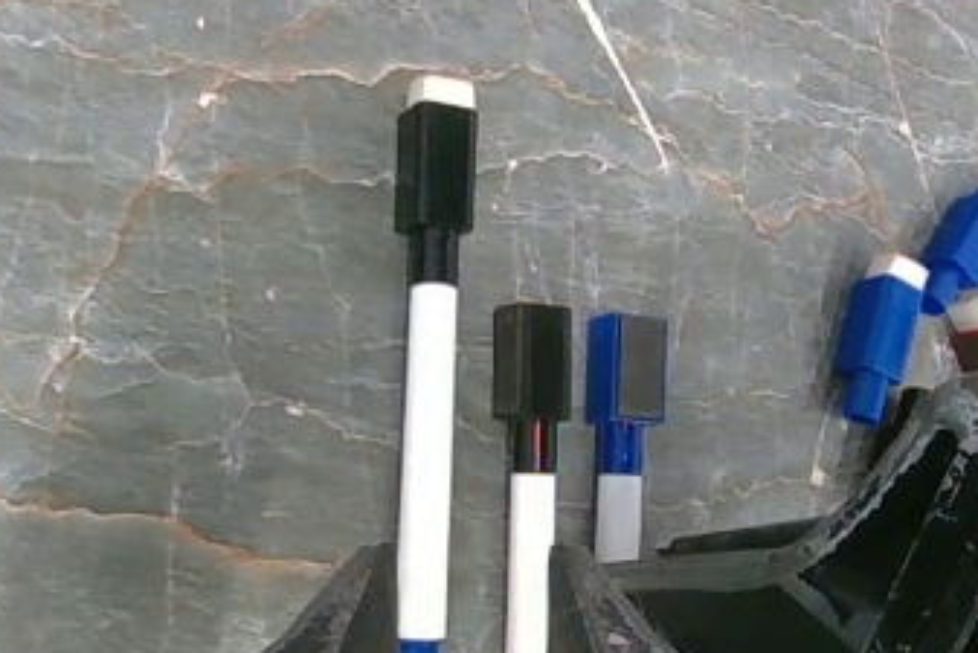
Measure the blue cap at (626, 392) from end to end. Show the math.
Actual size ≈ 3.2 cm
Endpoints: (626, 314), (626, 471)
Size in the image = 471 - 314 = 157 px
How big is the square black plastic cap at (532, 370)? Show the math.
Actual size ≈ 2.3 cm
Endpoints: (532, 303), (532, 419)
Size in the image = 419 - 303 = 116 px
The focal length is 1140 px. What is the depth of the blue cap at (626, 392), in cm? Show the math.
Depth = focal length * actual size / size in the image = 1140 * 3.2 / 157 = 23.2 cm
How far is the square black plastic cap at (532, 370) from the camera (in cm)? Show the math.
Depth = focal length * actual size / size in the image = 1140 * 2.3 / 116 = 22.6 cm
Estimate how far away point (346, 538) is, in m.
0.214
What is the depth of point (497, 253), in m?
0.232
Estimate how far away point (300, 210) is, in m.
0.214
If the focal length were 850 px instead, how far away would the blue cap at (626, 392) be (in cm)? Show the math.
Depth = focal length * actual size / size in the image = 850 * 3.2 / 157 = 17.3 cm
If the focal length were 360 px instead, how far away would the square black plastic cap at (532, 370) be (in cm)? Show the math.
Depth = focal length * actual size / size in the image = 360 * 2.3 / 116 = 7.1 cm
